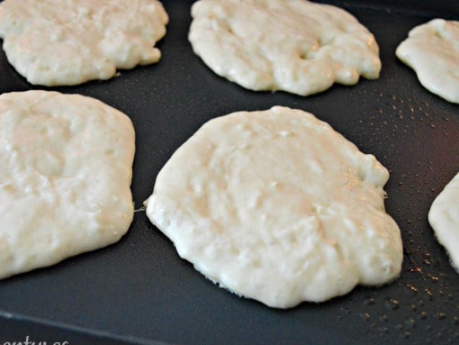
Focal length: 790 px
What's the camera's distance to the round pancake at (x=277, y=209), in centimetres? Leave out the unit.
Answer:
34.6
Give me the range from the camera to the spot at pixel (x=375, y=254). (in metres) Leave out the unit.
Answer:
0.335
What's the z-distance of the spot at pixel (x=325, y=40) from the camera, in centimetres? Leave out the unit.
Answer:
44.3
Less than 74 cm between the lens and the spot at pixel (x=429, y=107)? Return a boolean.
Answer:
True
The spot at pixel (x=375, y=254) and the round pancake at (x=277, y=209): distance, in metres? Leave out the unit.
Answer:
0.046
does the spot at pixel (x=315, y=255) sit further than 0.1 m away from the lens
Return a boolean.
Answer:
True
